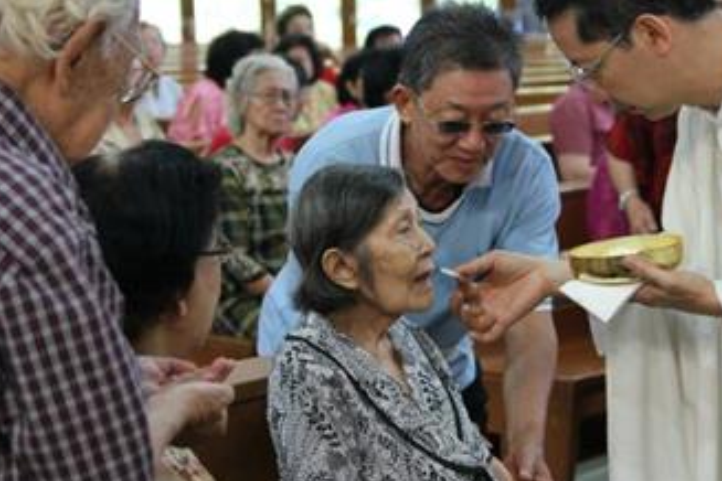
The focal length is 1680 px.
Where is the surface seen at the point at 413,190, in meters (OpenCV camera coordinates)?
(0.09, -0.09, 2.94)

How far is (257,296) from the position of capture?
5.31 m

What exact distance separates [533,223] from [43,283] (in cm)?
171

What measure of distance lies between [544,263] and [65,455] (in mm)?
1289

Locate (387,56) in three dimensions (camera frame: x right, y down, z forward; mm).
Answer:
(97, -666, 6092)

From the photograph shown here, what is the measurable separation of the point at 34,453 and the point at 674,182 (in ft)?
4.52

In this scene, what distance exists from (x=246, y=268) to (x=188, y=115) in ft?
10.3

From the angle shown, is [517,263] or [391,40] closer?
[517,263]

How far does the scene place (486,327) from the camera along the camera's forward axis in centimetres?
255

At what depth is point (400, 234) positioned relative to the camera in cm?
256

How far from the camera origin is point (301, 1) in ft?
53.6

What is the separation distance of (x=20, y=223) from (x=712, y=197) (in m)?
1.34

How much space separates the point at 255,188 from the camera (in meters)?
5.54

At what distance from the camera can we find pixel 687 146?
2.53 metres

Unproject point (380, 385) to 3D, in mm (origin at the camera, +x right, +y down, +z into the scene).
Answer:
(29, 215, 2490)

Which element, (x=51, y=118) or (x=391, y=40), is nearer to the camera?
(x=51, y=118)

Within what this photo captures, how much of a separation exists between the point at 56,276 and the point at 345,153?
5.02 ft

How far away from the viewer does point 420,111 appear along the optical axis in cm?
281

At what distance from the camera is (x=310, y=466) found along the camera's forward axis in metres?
2.39

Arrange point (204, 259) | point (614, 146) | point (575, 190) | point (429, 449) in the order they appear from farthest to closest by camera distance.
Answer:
1. point (575, 190)
2. point (614, 146)
3. point (429, 449)
4. point (204, 259)

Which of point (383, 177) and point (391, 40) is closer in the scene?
point (383, 177)

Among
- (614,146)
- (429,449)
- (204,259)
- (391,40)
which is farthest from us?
(391,40)

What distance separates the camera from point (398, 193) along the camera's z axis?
8.55ft
